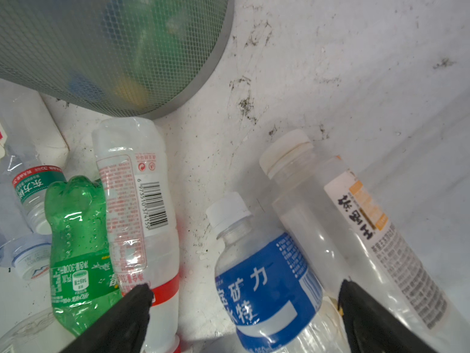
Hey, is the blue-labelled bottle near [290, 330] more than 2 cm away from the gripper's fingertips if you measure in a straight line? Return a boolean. True
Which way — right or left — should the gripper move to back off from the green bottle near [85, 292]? Right.
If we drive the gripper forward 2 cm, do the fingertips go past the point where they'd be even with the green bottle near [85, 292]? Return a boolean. False
